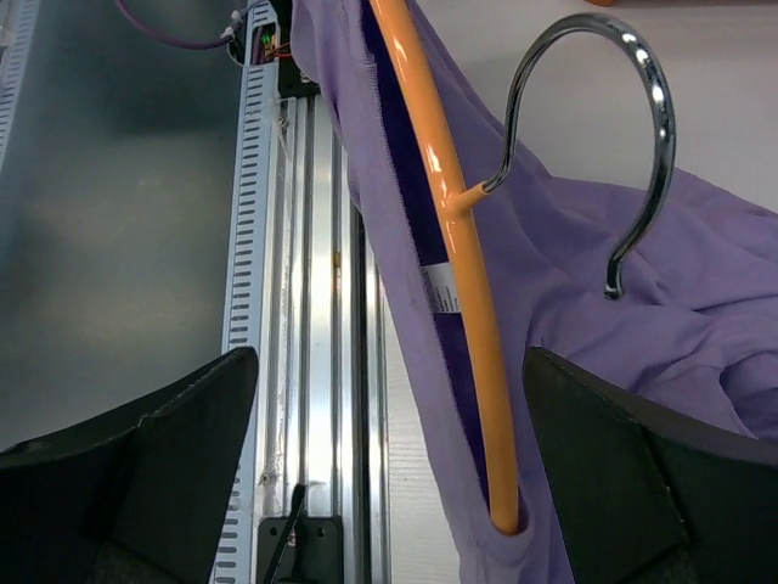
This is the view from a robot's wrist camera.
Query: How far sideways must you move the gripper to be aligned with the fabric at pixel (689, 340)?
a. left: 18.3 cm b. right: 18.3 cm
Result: b
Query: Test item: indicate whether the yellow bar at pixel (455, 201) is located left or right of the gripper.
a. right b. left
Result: a
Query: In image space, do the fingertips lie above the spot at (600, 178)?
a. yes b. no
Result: b
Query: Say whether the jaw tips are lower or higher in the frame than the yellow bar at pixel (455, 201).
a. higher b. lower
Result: b
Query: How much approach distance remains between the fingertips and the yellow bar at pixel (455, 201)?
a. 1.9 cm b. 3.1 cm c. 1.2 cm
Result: b
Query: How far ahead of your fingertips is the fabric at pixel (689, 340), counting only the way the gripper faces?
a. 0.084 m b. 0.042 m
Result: a
